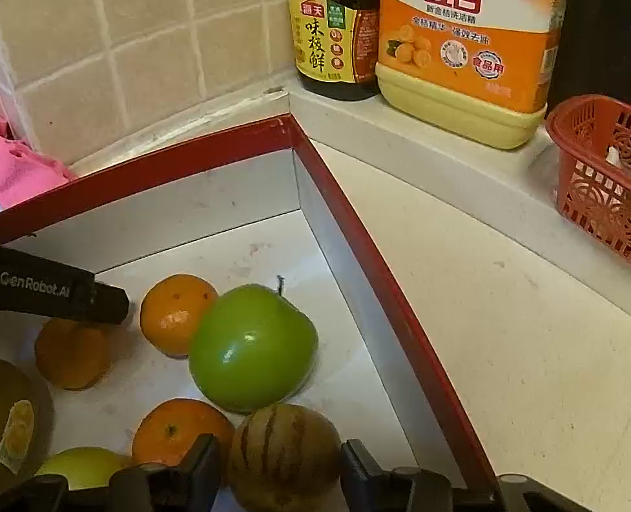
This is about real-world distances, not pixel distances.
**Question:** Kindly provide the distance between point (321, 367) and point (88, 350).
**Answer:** 113 millimetres

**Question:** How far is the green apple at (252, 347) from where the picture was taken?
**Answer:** 172 millimetres

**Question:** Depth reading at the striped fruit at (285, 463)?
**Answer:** 147 millimetres

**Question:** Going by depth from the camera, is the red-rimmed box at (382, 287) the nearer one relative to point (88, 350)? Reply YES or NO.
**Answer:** YES

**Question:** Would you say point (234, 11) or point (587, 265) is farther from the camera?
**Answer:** point (234, 11)

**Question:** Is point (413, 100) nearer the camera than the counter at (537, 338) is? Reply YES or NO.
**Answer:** NO

